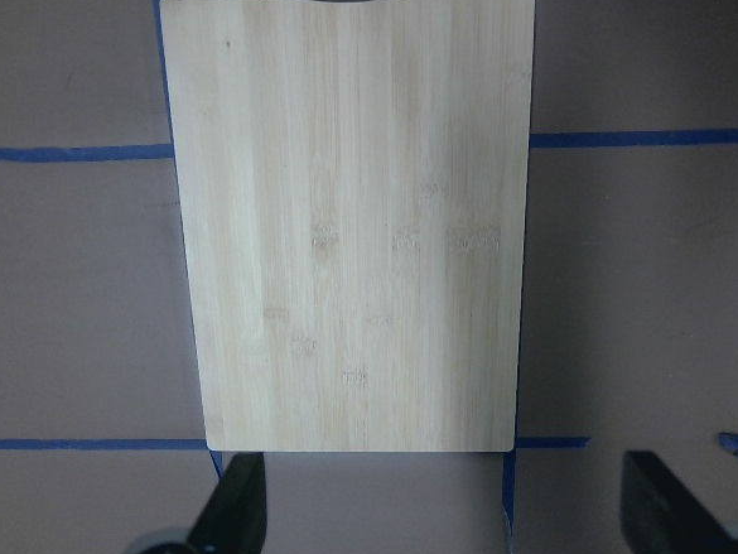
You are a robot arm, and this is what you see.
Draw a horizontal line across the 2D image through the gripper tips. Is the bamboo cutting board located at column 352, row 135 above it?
Yes.

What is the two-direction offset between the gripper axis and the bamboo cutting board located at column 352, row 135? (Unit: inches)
Move the gripper 1.6 in to the left and 4.5 in up.

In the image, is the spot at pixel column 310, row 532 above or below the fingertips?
The spot at pixel column 310, row 532 appears below the fingertips in the image.

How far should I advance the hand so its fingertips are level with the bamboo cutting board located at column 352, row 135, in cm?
24.2 cm in the pointing direction.

